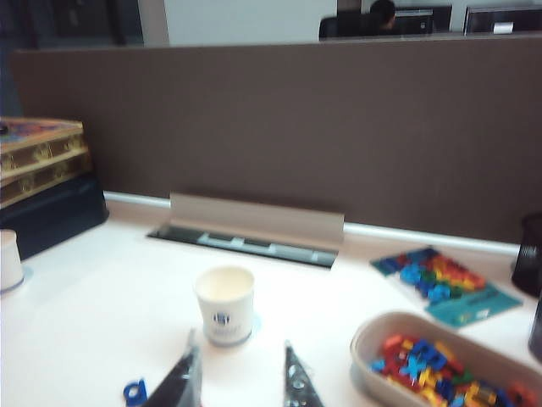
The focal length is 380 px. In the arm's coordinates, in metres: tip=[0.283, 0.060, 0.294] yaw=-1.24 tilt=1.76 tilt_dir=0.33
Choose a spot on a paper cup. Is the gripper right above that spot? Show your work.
Paper cup: pixel (224, 288)
Where the gripper would land: below the image
Offset right in the image: about -0.070 m
Offset up in the image: about 0.337 m
Image right, in the arm's axes = (cos(yaw), sin(yaw)) = (cos(-1.24), sin(-1.24)) = (0.325, -0.946)
Image up, in the arm's axes = (-sin(yaw), cos(yaw)) = (0.946, 0.325)
Move = offset right * image right + offset up * image up = -0.070 * (0.325, -0.946) + 0.337 * (0.946, 0.325) = (0.296, 0.176) m
New position = tip + move = (0.283, 0.060) + (0.296, 0.176) = (0.579, 0.236) m
Length of the move = sqrt(0.296^2 + 0.176^2) = 0.344 m
Lined up (within 0.02 m)? 0.344 >= 0.02, so no
